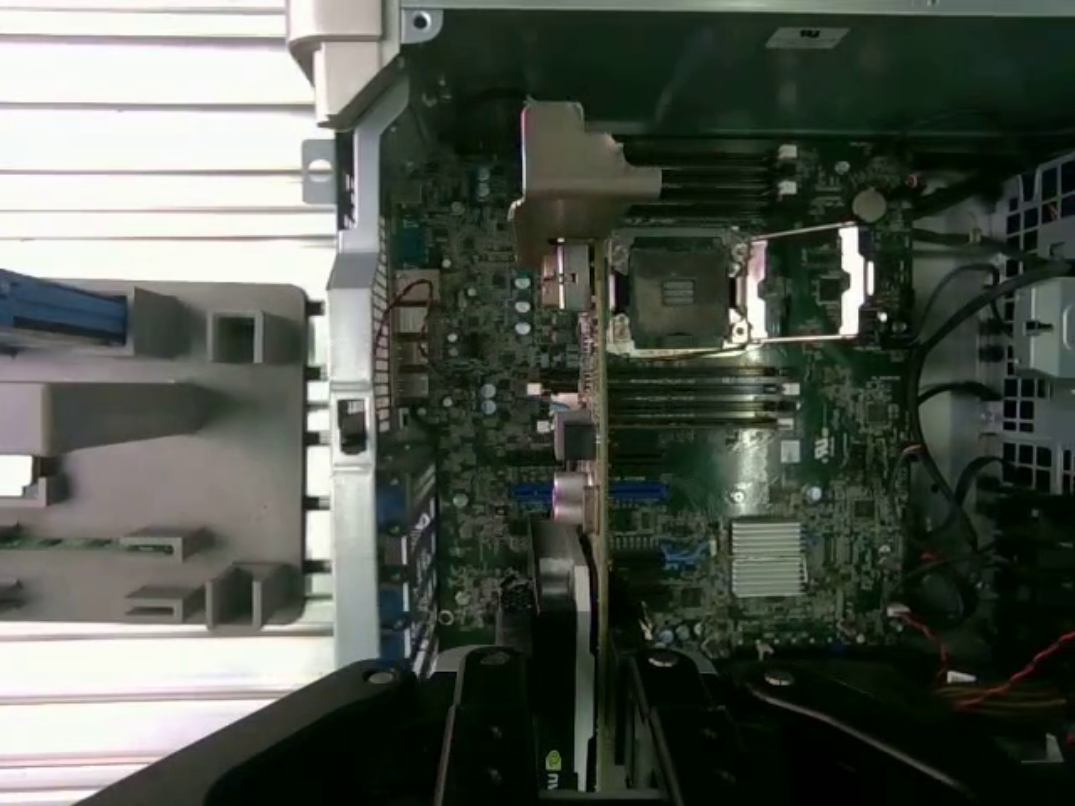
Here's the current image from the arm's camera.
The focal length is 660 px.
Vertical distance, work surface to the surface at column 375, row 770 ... 30.1 cm
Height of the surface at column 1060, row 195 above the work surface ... 1.6 cm
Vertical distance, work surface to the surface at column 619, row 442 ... 0.0 cm
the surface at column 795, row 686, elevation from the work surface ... 29.5 cm
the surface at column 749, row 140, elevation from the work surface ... 0.0 cm
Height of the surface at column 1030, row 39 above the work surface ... 11.1 cm
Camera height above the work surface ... 39.3 cm
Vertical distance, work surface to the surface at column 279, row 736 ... 31.3 cm
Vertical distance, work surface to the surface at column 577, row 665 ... 26.4 cm
